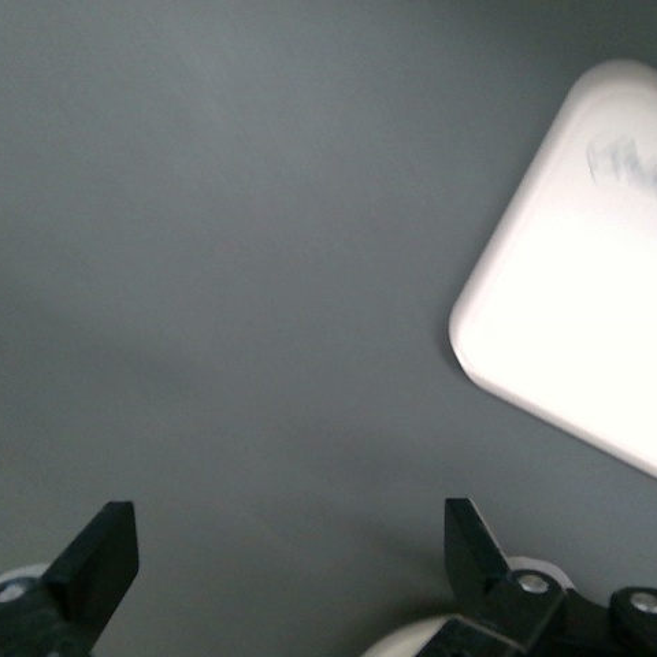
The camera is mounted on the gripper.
1. Q: how far are the fingertips from the tray @ <623, 330>? A rough figure will do.
29 centimetres
